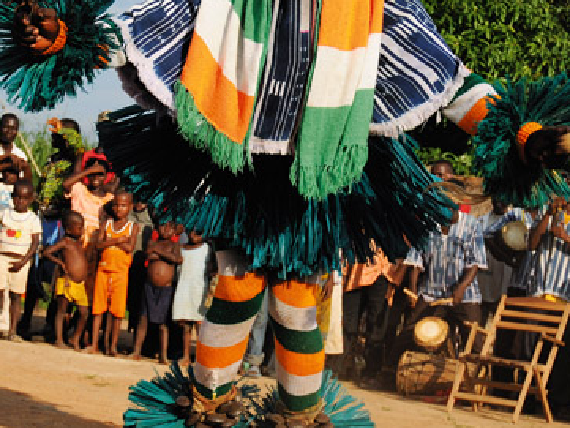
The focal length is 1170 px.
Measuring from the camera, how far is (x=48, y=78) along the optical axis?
4.48 m

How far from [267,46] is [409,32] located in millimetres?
613

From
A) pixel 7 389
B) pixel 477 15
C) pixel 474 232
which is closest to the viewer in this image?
pixel 7 389

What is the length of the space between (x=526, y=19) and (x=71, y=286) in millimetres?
9895

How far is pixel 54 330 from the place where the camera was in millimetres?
11133

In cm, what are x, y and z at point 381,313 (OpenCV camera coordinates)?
(93, 95, 1131)

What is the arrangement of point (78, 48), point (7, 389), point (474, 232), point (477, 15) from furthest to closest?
point (477, 15)
point (474, 232)
point (7, 389)
point (78, 48)

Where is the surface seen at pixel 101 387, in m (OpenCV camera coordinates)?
(-1.27, 1.20, 8.16)

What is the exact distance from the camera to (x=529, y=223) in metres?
10.9

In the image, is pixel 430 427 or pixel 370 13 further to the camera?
pixel 430 427

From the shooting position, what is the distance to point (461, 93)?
4.69 metres

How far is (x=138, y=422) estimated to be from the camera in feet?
16.0

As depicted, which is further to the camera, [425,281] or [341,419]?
[425,281]

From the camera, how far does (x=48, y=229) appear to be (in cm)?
1143

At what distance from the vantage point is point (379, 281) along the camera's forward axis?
11.3m

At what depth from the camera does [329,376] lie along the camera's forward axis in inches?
203

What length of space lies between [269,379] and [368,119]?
582 centimetres

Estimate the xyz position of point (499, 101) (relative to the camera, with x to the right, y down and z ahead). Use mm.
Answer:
(841, -439, 4567)

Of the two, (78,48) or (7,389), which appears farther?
(7,389)

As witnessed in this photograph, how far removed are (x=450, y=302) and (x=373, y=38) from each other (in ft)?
21.1

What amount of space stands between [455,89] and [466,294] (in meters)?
6.31

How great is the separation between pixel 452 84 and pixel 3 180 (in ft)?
24.3

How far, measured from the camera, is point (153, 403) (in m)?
4.94
